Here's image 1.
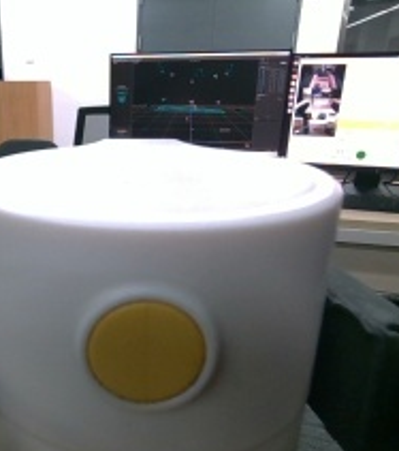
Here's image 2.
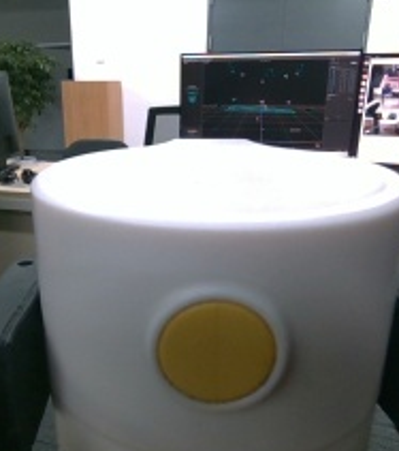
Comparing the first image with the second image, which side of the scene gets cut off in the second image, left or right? right
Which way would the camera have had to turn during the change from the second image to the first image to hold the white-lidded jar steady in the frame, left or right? left
